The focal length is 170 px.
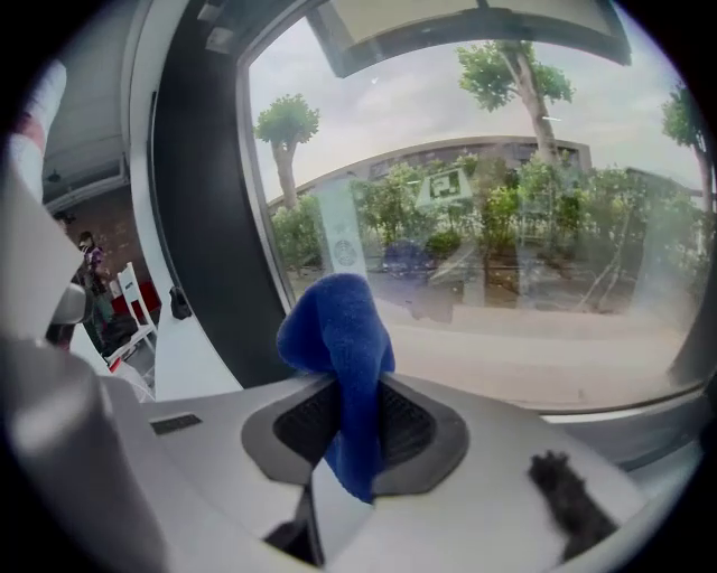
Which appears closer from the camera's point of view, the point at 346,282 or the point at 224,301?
the point at 346,282

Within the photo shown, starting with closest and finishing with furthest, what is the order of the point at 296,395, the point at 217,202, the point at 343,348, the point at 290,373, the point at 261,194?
the point at 296,395 → the point at 343,348 → the point at 217,202 → the point at 261,194 → the point at 290,373

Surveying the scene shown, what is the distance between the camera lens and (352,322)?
3.83 inches

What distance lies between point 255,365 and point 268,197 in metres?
0.26

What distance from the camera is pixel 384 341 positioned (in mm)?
101

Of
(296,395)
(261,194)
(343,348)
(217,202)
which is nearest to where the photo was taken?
(296,395)

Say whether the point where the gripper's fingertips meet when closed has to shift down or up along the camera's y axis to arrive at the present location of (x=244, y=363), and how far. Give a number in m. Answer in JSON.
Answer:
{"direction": "down", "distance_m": 0.066}

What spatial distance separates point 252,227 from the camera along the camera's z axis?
20.8cm

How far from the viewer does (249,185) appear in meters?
0.19

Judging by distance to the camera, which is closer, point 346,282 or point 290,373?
point 346,282

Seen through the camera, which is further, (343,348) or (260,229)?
(260,229)

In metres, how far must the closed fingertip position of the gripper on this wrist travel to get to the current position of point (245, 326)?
0.20

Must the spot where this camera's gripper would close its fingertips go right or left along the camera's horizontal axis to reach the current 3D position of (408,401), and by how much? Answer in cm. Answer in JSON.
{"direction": "right", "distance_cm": 2.8}

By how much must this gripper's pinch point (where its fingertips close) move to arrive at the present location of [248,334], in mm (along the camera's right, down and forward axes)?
(-162, 17, 115)

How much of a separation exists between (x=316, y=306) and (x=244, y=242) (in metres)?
0.18

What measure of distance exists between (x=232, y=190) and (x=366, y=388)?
0.27m

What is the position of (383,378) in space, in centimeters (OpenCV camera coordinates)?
(1.3, 5.2, 8.8)

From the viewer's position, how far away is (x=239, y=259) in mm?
200

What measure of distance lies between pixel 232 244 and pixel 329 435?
237 mm

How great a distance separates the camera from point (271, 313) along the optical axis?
0.25 metres

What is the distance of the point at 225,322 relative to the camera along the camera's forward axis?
19.6cm

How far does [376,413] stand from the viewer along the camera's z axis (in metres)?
0.08

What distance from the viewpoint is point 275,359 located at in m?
0.26

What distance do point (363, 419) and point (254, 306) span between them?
21.9 centimetres

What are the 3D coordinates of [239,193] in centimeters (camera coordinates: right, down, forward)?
(-16.5, -12.8, 18.3)

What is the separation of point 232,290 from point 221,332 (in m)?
0.06

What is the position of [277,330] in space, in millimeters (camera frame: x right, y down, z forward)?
(-137, 71, 256)
